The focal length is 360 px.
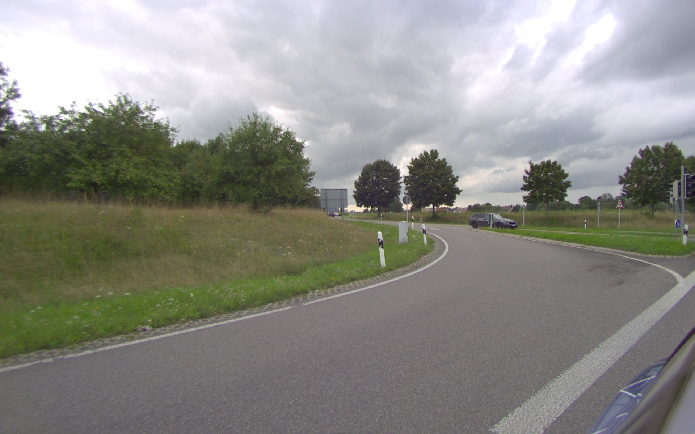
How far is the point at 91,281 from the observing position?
8251mm

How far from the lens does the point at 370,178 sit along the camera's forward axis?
2764 inches

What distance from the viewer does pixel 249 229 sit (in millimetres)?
15496

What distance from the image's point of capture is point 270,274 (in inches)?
412

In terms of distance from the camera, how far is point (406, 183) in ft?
184

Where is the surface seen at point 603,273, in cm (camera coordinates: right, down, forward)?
(645, 146, 889)

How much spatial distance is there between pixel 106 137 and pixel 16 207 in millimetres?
8819

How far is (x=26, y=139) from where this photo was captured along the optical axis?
53.7ft

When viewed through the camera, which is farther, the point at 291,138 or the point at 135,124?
the point at 291,138

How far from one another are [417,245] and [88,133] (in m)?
17.0

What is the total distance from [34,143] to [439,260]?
18.6 meters

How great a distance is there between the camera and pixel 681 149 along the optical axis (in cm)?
4887

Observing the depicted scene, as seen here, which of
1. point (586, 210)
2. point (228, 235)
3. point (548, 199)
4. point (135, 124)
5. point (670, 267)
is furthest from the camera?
point (586, 210)

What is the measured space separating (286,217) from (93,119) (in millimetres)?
10491

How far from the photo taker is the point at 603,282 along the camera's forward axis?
794 cm

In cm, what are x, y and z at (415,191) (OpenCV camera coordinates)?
(1127, -324, 5574)

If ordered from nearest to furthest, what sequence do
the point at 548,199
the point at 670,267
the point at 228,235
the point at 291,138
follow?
the point at 670,267, the point at 228,235, the point at 291,138, the point at 548,199

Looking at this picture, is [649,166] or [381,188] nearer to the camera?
[649,166]

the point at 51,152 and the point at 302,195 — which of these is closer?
the point at 51,152

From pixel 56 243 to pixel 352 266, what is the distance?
7659 mm

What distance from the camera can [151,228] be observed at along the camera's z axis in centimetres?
1209

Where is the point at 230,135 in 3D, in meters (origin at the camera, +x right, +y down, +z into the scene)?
(-7.14, -4.72, 22.85)

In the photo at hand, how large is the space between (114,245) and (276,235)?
650 cm
